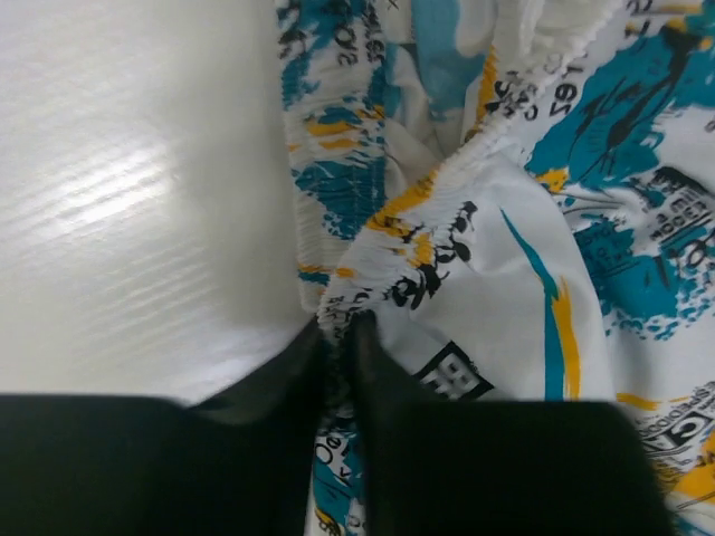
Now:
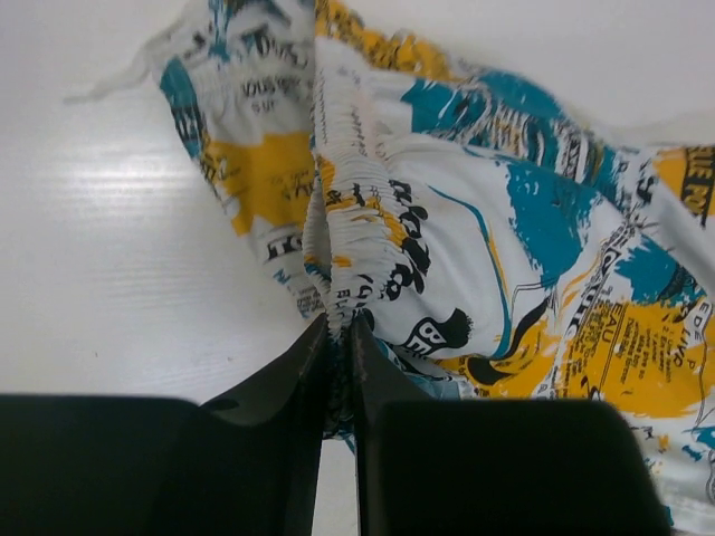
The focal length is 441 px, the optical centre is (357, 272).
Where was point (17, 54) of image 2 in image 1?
out of view
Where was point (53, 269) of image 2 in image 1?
out of view
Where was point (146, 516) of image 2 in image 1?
on the gripper
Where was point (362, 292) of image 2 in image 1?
moved
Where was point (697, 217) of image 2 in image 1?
out of view
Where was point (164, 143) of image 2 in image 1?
out of view
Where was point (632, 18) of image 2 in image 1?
out of view
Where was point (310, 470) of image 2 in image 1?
on the gripper
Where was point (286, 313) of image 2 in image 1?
out of view
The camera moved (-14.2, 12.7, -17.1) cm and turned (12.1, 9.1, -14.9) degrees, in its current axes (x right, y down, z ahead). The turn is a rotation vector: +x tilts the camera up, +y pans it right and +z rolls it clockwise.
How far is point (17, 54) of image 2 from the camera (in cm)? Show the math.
Match in image 1: out of view, so can't triangulate
Depth by eye ≈ 22.1 cm
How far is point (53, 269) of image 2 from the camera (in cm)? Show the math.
Match in image 1: out of view, so can't triangulate
Depth by eye ≈ 25.1 cm
